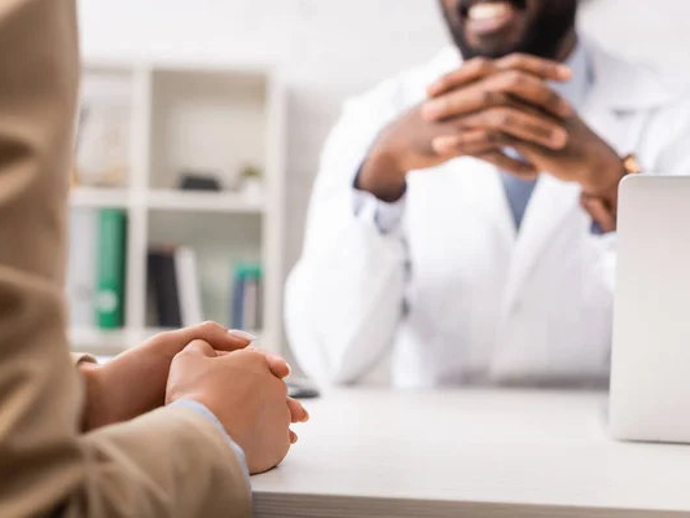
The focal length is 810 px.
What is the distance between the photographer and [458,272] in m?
2.02

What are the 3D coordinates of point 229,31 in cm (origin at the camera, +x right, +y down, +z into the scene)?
(-44, -86, 308)

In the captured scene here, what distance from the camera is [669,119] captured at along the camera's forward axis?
6.78 feet

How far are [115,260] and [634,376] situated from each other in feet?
7.35

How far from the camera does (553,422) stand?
1.09 meters

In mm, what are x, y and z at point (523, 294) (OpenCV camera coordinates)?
(434, 87, 1962)

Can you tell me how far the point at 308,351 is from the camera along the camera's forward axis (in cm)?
189

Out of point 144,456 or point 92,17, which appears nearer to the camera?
point 144,456

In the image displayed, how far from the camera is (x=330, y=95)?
3.07 m

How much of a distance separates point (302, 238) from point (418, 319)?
1.11 metres

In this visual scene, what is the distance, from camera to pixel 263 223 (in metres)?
3.07

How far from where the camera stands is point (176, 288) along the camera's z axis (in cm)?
292

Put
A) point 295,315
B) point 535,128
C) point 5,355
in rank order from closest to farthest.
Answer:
point 5,355, point 535,128, point 295,315

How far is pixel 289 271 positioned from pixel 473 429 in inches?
80.0

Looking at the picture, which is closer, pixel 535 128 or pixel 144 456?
pixel 144 456

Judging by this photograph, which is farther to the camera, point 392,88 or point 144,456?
point 392,88

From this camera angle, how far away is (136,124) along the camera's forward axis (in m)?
2.89

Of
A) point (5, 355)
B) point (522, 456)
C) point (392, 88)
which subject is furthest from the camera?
point (392, 88)

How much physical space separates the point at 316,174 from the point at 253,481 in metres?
2.39

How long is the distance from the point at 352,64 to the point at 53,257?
2.66 m

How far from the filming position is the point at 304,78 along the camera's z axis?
307 centimetres

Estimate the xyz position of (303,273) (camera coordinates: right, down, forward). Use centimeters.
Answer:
(-9, 3, 185)

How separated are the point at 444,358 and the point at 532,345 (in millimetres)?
222
